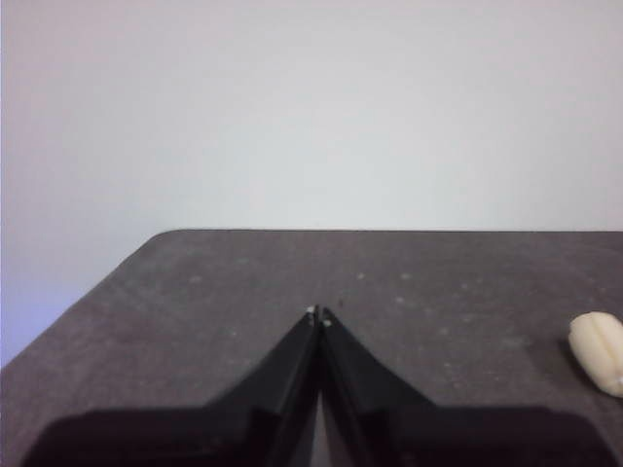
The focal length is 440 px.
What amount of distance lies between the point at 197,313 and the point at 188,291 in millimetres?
65

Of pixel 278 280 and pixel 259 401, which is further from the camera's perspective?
pixel 278 280

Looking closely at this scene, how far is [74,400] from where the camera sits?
1.317 feet

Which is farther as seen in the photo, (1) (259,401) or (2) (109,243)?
(2) (109,243)

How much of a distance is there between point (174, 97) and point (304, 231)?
317 millimetres

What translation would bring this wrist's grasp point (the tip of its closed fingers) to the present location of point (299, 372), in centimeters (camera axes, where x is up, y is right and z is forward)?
(-0.2, -0.4, -4.0)

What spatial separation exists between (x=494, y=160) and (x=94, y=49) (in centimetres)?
68.5

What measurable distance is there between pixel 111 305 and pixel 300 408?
537 millimetres

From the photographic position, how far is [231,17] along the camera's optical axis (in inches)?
27.20

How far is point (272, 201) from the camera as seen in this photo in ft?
2.623

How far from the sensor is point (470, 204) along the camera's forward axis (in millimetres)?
795

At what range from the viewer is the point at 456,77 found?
71.8 centimetres

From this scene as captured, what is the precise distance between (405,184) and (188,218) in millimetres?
399

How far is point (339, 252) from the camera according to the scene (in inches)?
28.49

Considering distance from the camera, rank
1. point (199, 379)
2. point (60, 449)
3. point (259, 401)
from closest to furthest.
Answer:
point (60, 449) → point (259, 401) → point (199, 379)

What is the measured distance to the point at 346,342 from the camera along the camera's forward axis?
0.107 meters

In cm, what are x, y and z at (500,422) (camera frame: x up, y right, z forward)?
(-2.4, 2.3, 5.5)

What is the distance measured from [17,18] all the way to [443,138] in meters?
0.713

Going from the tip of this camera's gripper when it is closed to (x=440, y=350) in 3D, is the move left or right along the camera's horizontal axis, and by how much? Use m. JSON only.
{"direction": "right", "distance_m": 0.129}

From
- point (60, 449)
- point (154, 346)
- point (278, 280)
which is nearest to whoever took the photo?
point (60, 449)

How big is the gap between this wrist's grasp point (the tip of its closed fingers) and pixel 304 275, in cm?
51.3

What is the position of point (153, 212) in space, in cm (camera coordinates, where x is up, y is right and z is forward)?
(3.9, -30.3, 81.0)

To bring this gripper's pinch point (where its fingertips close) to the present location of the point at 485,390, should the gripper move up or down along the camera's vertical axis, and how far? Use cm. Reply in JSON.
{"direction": "down", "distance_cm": 11.8}

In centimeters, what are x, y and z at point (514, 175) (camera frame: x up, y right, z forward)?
(10.2, 34.0, 77.3)

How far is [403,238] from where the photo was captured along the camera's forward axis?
2.554 feet

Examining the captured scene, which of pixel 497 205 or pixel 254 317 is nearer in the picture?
pixel 254 317

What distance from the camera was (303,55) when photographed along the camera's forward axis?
70.9 centimetres
